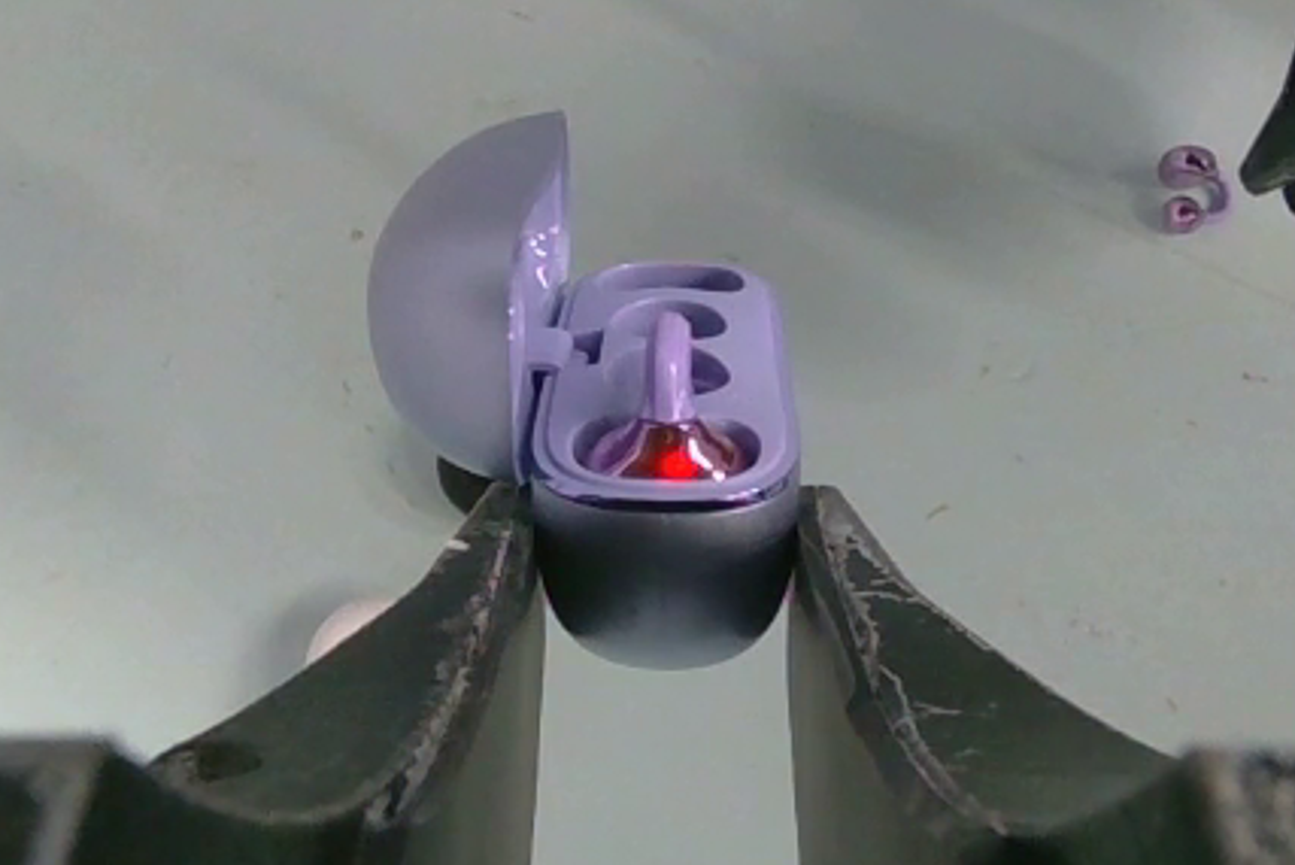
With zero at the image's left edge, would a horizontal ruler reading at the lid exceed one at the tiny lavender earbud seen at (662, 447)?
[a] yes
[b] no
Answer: [b] no
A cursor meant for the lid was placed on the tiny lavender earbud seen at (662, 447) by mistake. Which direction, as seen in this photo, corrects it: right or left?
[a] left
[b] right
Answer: [a] left
